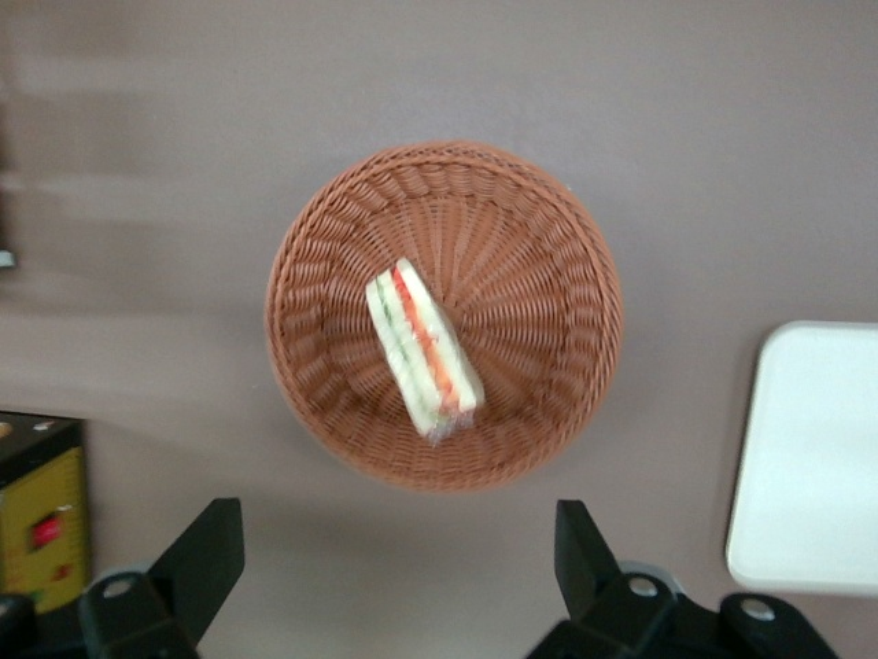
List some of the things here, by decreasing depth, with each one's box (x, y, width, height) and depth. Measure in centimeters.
white plastic tray: [727, 321, 151, 273]; 52.0 cm
yellow and black box: [0, 411, 91, 203]; 47.6 cm
brown wicker basket: [266, 141, 357, 349]; 47.0 cm
wrapped sandwich: [366, 258, 118, 185]; 38.4 cm

